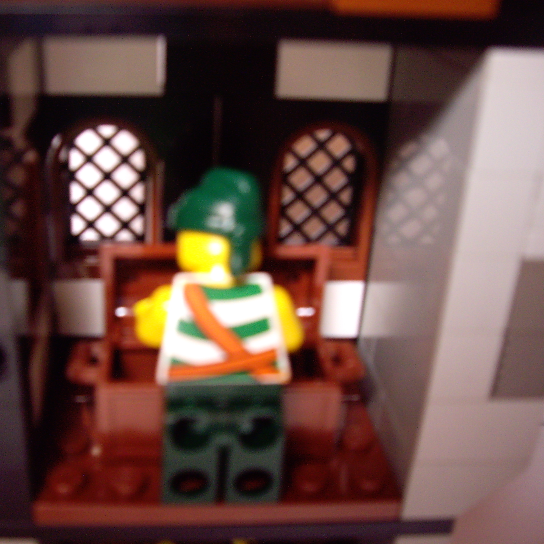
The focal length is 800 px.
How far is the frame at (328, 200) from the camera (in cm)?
12.4
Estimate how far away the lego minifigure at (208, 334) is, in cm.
10.1
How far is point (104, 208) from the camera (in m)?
0.12
